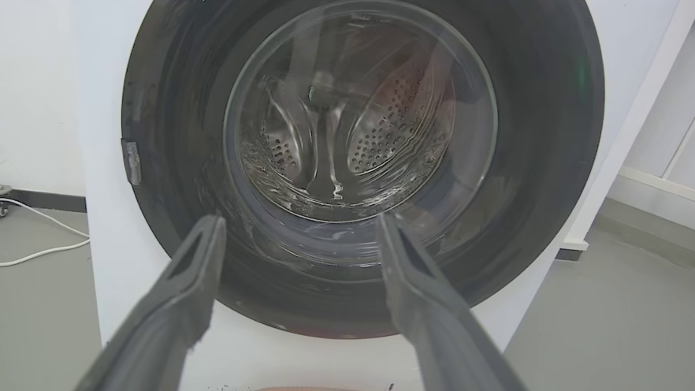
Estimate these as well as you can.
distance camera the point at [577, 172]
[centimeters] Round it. 44cm
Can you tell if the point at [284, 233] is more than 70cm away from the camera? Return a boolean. False
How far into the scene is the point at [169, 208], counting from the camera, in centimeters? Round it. 41cm
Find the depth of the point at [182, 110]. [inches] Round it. 15in
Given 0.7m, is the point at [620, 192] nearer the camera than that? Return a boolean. False
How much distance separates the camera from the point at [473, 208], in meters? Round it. 0.48m
